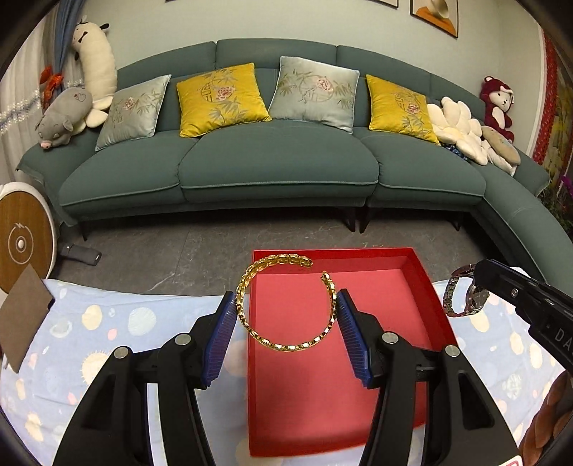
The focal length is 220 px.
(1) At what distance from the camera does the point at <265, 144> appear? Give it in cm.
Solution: 73.5 centimetres
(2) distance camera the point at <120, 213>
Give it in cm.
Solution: 71.2 centimetres
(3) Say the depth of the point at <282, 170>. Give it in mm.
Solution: 683 millimetres
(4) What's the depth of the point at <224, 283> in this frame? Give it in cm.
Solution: 76.6 centimetres
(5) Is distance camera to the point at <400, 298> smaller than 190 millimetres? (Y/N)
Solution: N
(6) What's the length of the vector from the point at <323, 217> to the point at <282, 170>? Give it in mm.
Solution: 437 millimetres
